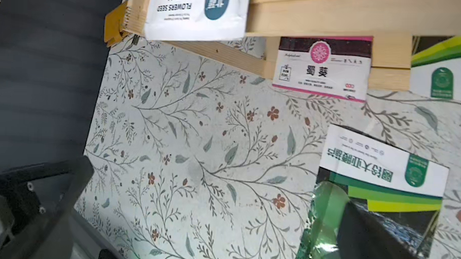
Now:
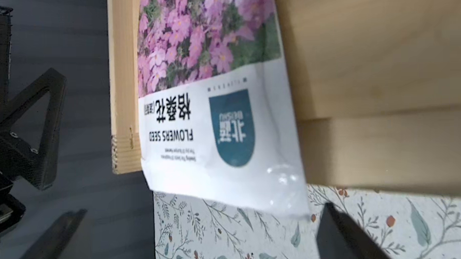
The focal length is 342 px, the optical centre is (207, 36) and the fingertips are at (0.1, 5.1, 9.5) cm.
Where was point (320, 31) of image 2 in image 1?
out of view
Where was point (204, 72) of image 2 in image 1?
out of view
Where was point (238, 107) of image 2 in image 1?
out of view
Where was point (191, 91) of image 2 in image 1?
out of view
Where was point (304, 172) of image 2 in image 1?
[245, 22]
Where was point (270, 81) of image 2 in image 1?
out of view
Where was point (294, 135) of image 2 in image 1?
[246, 6]
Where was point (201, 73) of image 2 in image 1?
out of view
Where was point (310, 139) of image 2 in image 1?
[251, 11]
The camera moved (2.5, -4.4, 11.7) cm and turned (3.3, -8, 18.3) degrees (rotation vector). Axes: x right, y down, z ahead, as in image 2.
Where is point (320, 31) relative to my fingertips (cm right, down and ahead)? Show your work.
Same point in image 1: out of view, so can't triangulate
Estimated depth ≈ 10.1 cm
Right of the camera = (x - centre x) · depth / focal length = (320 - 207) · 10.1 / 342 = 3.3 cm
Down from the camera = (y - centre y) · depth / focal length = (31 - 36) · 10.1 / 342 = -0.1 cm
Offset = (right, down, depth) - fingertips = (3.3, -0.1, 10.1) - (0.1, 5.1, 9.5) = (3.2, -5.2, 0.6) cm
Between the fingers? no
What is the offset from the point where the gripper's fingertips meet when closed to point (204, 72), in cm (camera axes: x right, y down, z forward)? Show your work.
Same point in image 1: out of view, so can't triangulate
Estimated depth ≈ 13.2 cm
Right of the camera = (x - centre x) · depth / focal length = (204 - 207) · 13.2 / 342 = -0.1 cm
Down from the camera = (y - centre y) · depth / focal length = (72 - 36) · 13.2 / 342 = 1.4 cm
Offset = (right, down, depth) - fingertips = (-0.1, 1.4, 13.2) - (0.1, 5.1, 9.5) = (-0.2, -3.7, 3.7) cm
Between the fingers? no
